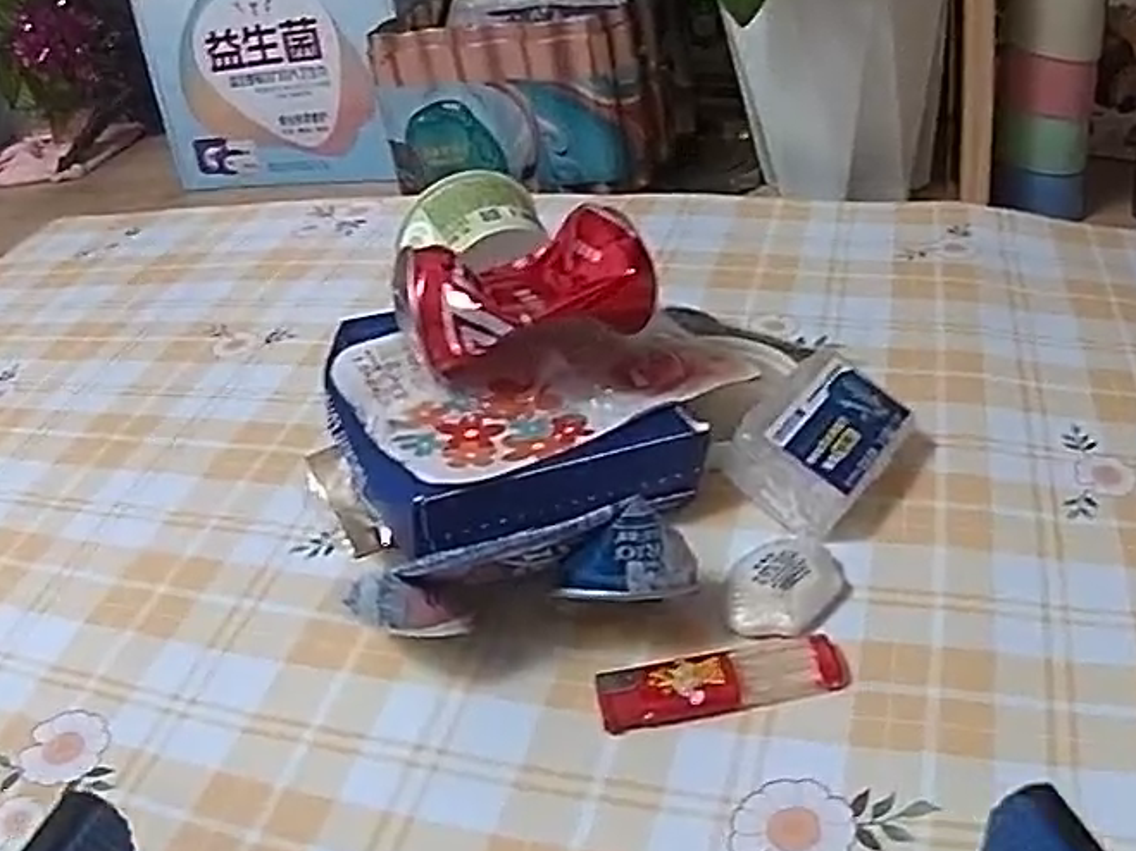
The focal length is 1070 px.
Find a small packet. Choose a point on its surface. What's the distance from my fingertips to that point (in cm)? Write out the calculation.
Where the fingertips would meet: pixel (572, 800), depth ≈ 12.9 cm
Small packet: pixel (721, 683), depth ≈ 35.1 cm
Forward = object depth − fingertip depth = 35.1 − 12.9 = 22.2 cm
Right of the fingertips ≈ 5.2 cm
Down from the fingertips ≈ 2.2 cm
Straight-line distance = √(forward² + right² + down²) = √(22.2² + 5.2² + 2.2²) = 22.9 cm
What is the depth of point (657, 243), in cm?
64.5
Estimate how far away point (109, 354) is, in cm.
62.7
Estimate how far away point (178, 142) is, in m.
0.927
